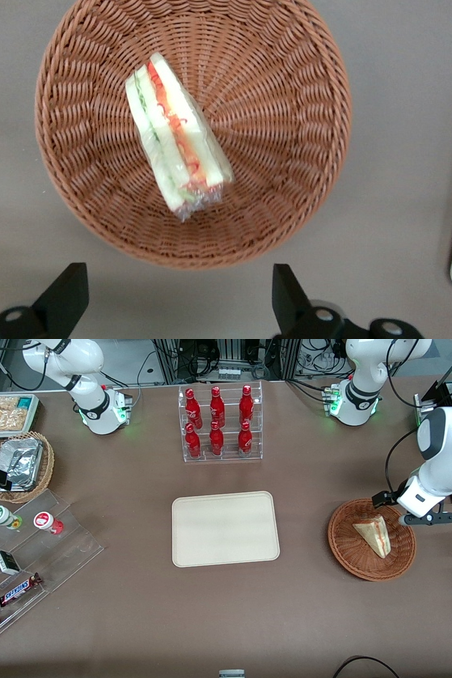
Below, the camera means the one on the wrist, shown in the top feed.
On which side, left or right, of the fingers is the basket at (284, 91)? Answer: From what I can see, right.
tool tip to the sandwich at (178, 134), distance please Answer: About 11.5 cm straight-line.
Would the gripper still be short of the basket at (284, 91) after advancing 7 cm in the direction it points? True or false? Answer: True
